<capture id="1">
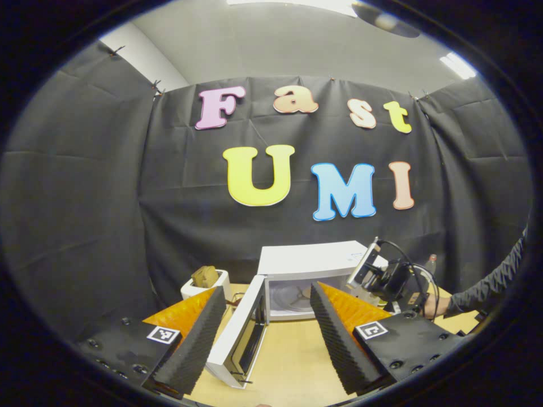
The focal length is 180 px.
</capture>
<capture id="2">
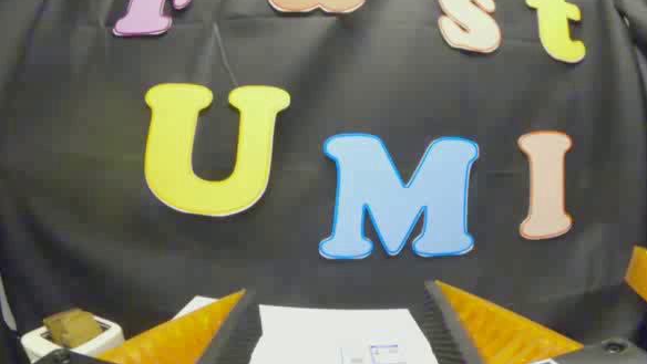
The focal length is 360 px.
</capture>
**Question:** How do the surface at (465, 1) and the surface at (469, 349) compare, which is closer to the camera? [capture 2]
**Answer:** surface at (469, 349)

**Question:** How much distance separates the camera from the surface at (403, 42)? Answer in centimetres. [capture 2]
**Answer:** 81.4

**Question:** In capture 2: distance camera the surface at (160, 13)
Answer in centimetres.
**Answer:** 77.8

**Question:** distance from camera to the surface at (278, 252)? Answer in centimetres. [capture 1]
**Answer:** 68.7

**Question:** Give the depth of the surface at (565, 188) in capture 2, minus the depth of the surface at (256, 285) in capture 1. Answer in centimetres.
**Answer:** 38.2

